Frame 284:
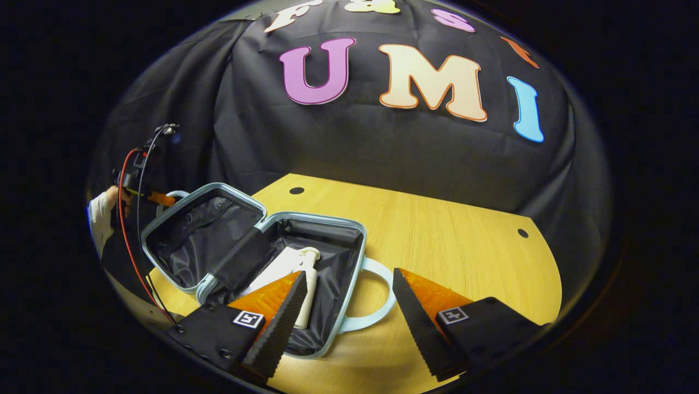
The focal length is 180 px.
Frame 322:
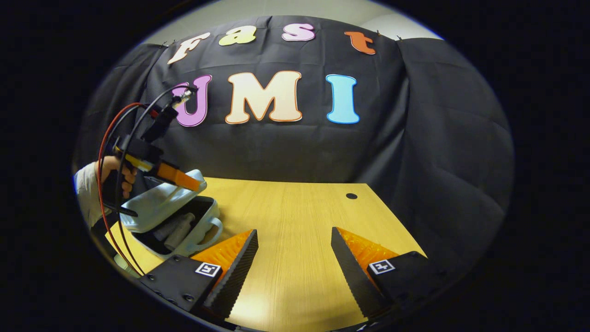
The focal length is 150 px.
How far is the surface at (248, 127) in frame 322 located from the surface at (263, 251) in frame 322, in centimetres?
59.1 centimeters

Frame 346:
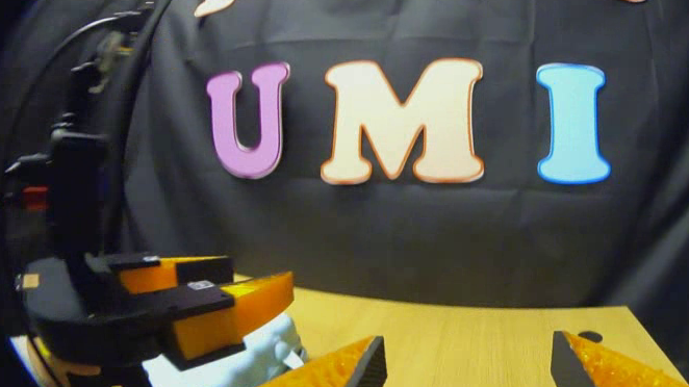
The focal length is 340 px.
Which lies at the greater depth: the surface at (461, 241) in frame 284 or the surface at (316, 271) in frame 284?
the surface at (461, 241) in frame 284

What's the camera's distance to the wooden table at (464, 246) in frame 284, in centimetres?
38.9 centimeters

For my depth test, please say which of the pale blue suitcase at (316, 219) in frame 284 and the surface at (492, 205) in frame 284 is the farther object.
the surface at (492, 205) in frame 284

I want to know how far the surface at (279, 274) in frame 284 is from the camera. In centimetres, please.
28.4 centimeters

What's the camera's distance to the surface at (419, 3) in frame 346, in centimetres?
69.2 centimeters

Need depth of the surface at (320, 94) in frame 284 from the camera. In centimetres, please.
48.4 centimeters

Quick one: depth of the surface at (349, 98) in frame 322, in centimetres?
61.9 centimeters

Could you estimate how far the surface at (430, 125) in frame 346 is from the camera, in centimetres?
68.8 centimeters

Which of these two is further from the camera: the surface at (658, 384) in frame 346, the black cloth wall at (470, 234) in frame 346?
the black cloth wall at (470, 234) in frame 346

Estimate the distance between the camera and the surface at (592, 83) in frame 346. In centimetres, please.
54.4 centimeters

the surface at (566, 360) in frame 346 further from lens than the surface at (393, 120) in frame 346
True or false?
false

